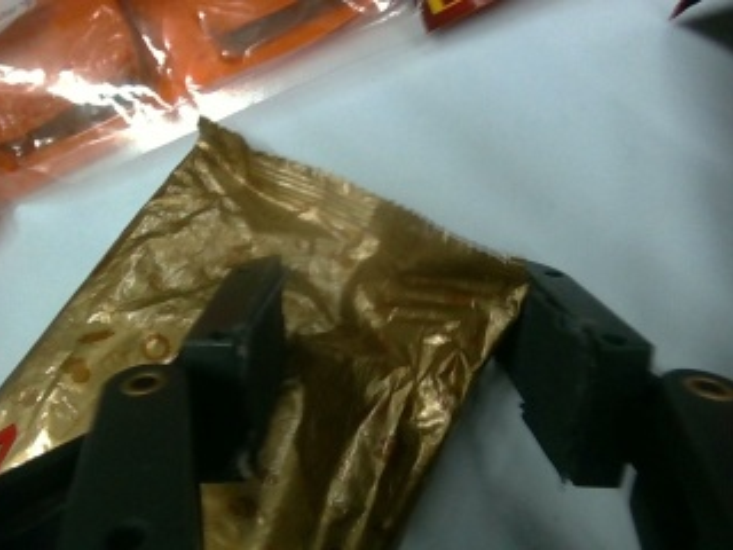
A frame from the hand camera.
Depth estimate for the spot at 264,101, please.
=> 0.147 m
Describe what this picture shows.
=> A gripper's two black fingers are on either side of a crinkled gold packet, with an orange item in clear plastic behind it.
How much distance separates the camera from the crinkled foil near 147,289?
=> 0.105 m
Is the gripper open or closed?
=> Open
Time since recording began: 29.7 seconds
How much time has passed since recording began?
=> 29.7 seconds have passed since recording began.
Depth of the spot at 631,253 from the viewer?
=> 0.116 m
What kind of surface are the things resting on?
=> A plain, pale surface
